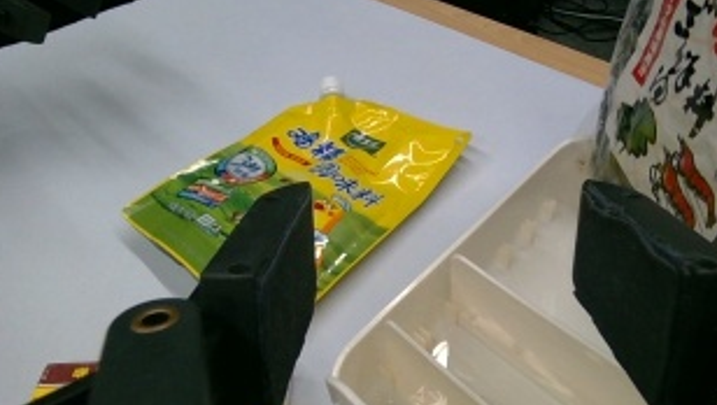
Question: I'm wondering how far the point at (394, 233) is from the tray at (469, 366). Use centimeters.
Answer: Roughly 10.2 centimetres

Question: Give the depth of the tray at (469, 366) relative to the camera. Use centimeters.
Answer: Roughly 26.2 centimetres

Question: Which is nearest the camera out of the point at (620, 119) and the point at (604, 257)?
Answer: The point at (604, 257)

Question: Is the point at (394, 233) or is the point at (173, 394) the farther one from the camera?
Answer: The point at (394, 233)

Question: How much distance lies between the point at (604, 164) and the point at (604, 257), point to point, in centimeters?
Answer: Roughly 18.9 centimetres

